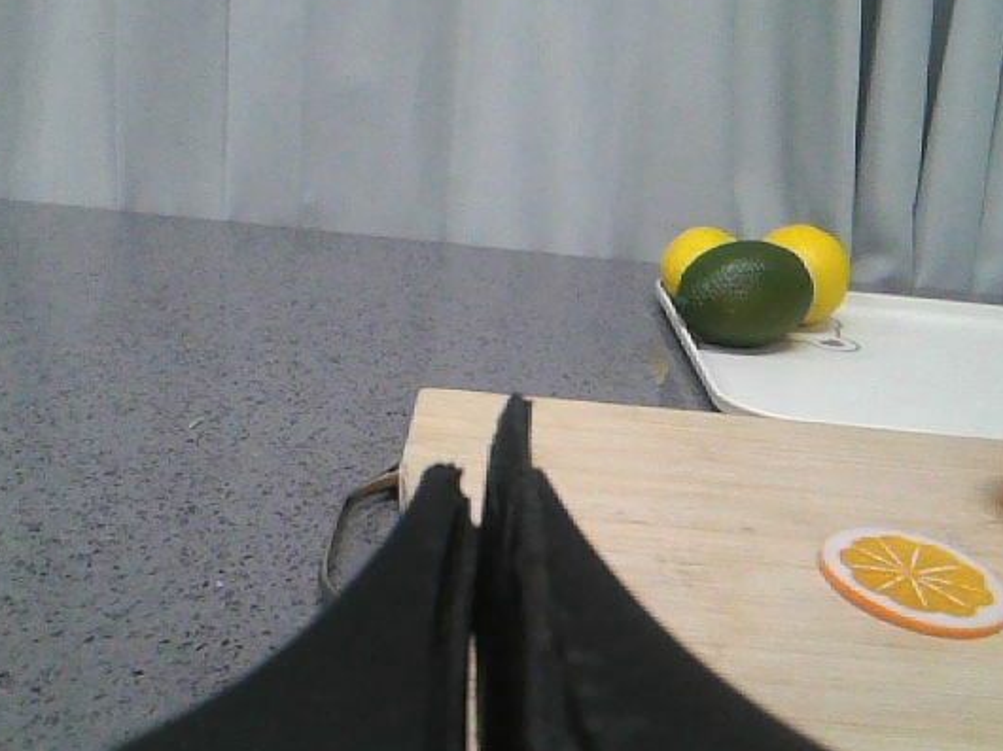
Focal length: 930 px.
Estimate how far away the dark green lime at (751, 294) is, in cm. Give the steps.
Physical size ≈ 8.0 cm
Opposite edges: (676, 294), (812, 294)
Size in pixels = 812 - 676 = 136 px
Depth = focal length · physical size / size in pixels = 930 · 8.0 / 136 = 54.7 cm
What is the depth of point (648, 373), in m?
0.52
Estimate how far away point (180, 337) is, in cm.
50.5
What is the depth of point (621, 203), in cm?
78.1
